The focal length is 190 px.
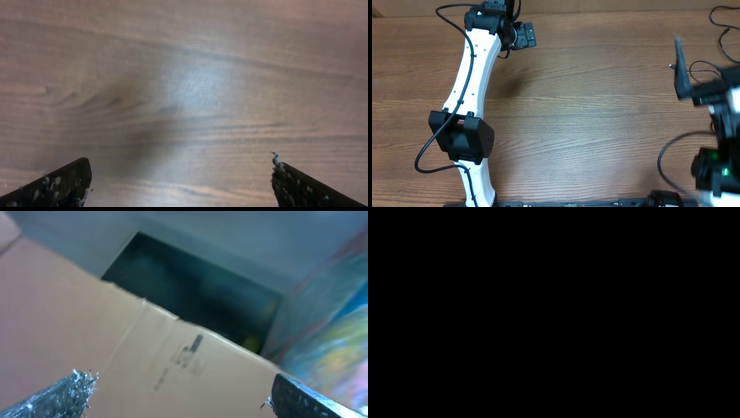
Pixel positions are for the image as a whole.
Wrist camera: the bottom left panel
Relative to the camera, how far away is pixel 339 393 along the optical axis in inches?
31.85

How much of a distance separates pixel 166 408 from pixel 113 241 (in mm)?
2656

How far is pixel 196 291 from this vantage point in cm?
249.4

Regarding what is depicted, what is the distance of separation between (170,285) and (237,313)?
0.95m

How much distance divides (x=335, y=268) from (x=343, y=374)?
3.577ft

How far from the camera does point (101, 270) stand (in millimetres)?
2472

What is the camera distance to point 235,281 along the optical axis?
101.35 inches

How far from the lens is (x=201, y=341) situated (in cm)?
63.9

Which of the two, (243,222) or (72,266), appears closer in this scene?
(72,266)

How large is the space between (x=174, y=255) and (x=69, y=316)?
225.4 centimetres

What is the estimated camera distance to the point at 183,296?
245.7 centimetres

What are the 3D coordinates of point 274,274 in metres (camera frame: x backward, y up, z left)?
(-2.344, 0.485, -1.164)

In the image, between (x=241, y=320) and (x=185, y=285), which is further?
(x=185, y=285)

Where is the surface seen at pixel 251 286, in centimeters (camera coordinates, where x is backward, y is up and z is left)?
(-253.5, 36.7, -94.3)

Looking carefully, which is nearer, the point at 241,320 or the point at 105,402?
the point at 105,402

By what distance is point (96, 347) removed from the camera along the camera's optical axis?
0.64 m

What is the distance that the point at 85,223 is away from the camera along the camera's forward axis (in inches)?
108.09
